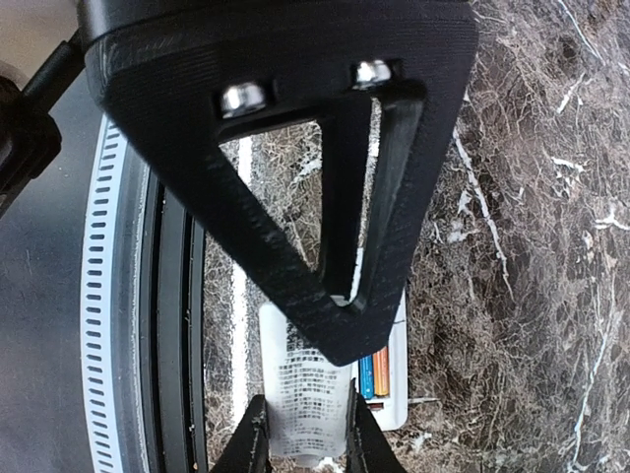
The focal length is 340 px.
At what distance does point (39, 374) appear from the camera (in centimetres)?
25.0

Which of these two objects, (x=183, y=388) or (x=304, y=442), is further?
(x=183, y=388)

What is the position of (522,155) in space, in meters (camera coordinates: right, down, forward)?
(0.186, -0.070, 0.243)

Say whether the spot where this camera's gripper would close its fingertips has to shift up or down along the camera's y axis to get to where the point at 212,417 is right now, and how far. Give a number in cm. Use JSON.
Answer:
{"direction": "down", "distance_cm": 9.1}

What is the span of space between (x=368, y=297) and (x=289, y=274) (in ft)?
0.066

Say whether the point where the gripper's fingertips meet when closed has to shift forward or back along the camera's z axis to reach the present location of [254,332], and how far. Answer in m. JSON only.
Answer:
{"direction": "forward", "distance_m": 0.148}

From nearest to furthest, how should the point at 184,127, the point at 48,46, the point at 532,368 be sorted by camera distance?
1. the point at 184,127
2. the point at 532,368
3. the point at 48,46

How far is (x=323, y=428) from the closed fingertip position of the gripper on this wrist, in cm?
0.9

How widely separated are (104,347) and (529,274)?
1.185 feet

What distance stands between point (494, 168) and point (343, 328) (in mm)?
238

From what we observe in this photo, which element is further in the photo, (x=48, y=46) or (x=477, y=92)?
(x=48, y=46)

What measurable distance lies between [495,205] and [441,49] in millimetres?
230

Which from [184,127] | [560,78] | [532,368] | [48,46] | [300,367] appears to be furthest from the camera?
[48,46]

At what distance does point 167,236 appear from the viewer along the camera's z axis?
10.20 inches

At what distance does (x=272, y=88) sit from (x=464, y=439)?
28.0 cm

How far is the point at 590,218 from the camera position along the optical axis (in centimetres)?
22.8

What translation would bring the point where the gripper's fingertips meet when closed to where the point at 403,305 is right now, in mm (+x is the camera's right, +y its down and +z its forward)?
(66, -5, 128)

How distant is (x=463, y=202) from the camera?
24.2cm

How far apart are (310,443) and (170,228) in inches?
8.57

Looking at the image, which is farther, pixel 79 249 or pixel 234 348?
pixel 79 249

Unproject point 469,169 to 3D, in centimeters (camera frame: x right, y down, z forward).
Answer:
(13.1, -5.4, 24.5)

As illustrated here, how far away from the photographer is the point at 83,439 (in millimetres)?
237

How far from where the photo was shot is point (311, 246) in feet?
0.813

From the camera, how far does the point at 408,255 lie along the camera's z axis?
70mm

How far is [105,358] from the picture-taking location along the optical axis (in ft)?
0.810

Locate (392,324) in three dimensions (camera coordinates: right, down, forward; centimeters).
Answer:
(2.1, 2.1, 7.8)

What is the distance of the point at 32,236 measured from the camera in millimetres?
273
